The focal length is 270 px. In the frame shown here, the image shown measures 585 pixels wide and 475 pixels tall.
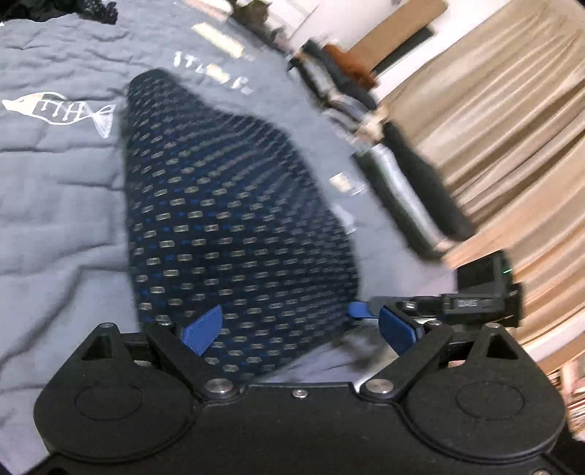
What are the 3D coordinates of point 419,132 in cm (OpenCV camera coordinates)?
(77.6, -70.1, 155.4)

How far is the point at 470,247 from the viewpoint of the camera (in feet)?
4.328

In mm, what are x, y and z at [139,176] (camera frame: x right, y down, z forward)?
(-109, -44, 159)

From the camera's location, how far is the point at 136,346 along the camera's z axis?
0.268ft

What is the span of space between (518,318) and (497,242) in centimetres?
130.0

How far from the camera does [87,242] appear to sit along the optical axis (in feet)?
0.467

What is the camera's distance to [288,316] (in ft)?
0.647

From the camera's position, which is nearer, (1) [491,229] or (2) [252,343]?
(2) [252,343]

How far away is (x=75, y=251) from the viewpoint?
0.132 meters

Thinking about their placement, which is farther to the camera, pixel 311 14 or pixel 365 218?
pixel 311 14

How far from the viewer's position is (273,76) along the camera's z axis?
761mm

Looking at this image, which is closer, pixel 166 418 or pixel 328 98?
pixel 166 418

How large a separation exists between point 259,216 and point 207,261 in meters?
0.053

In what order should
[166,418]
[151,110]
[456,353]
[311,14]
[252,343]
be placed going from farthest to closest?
[311,14] > [151,110] > [252,343] > [456,353] > [166,418]

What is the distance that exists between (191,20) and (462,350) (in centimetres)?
103.3

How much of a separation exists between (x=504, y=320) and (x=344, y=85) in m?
0.850

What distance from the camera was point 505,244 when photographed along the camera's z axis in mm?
1180

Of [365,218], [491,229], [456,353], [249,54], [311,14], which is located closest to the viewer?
[456,353]

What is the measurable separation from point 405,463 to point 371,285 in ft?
1.228

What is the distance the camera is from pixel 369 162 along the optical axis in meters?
0.717

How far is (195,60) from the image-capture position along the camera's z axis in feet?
1.428

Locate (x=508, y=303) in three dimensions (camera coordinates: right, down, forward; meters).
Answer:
(0.235, 0.071, 0.235)

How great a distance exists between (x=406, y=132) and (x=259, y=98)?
4.602ft
